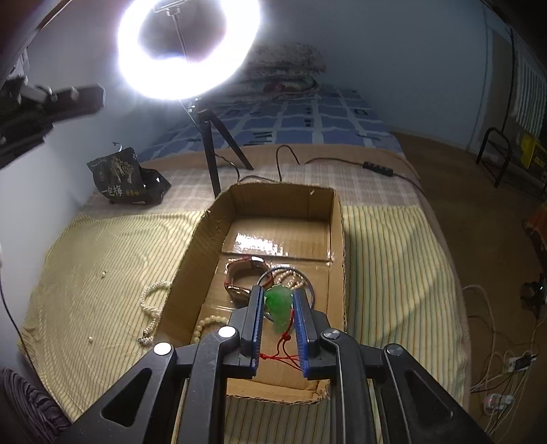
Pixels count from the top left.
Which sits in front relative to the camera, the tripod at pixel (212, 147) or the open cardboard box at pixel (337, 219)?
The open cardboard box

Find the real distance, not the image one, between the green jade pendant at pixel (280, 306) and the tripod at pixel (212, 147).
35.2cm

What distance is there between the black snack bag at pixel (127, 178) and the watch at pixel (244, 273)?
36.5cm

Distance of the green jade pendant at pixel (280, 306) from the lens?
11.6cm

From this vantage point, how far off is the watch at pixel (244, 273)?
27.4cm

Can you tell if the black snack bag at pixel (127, 178) is more than 56cm away from the camera? Answer yes or no.
No

quick q: the spot at pixel (271, 160) under 30cm from the cam? Answer yes or no.
No

The spot at pixel (290, 257) vs the spot at pixel (331, 275), which is nearer the lens?
The spot at pixel (331, 275)

